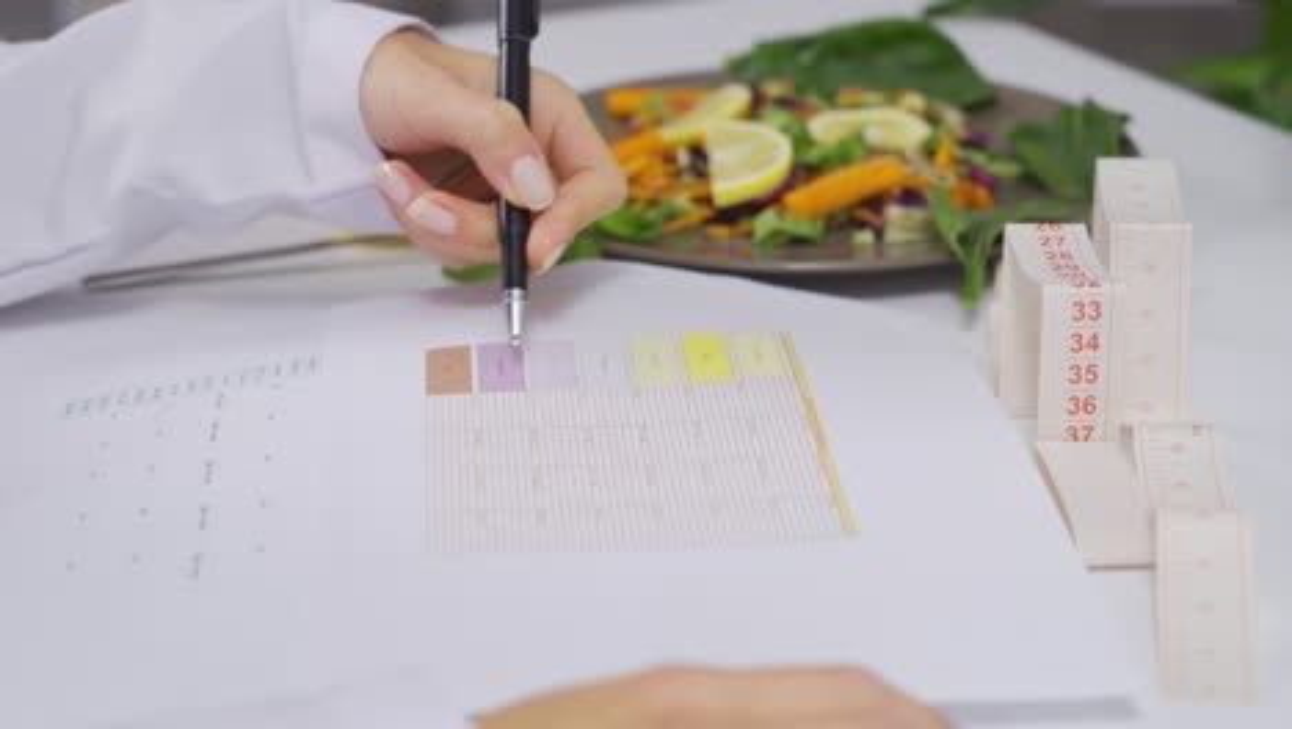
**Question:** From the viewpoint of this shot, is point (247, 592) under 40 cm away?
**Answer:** No

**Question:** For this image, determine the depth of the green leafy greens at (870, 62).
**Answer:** 130.5 cm

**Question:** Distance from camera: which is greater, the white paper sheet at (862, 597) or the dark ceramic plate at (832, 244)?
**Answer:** The dark ceramic plate

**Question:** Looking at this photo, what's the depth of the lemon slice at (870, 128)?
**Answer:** 116.2 cm

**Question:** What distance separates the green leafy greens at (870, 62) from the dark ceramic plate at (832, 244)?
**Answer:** 24.5 cm

